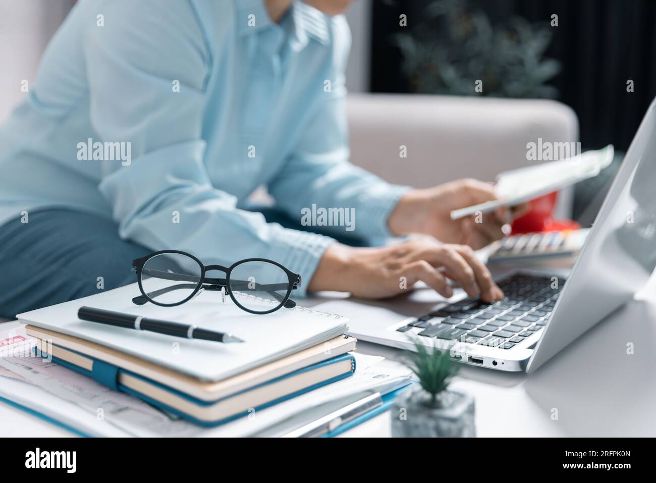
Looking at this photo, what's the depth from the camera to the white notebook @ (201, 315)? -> ~0.780 m
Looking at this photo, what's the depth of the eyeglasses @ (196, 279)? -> ~0.819 m
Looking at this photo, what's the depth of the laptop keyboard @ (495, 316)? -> ~0.942 m
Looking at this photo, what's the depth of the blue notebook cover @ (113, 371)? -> ~0.715 m
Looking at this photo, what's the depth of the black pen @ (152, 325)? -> ~0.726 m
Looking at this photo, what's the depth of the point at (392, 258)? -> ~1.036 m
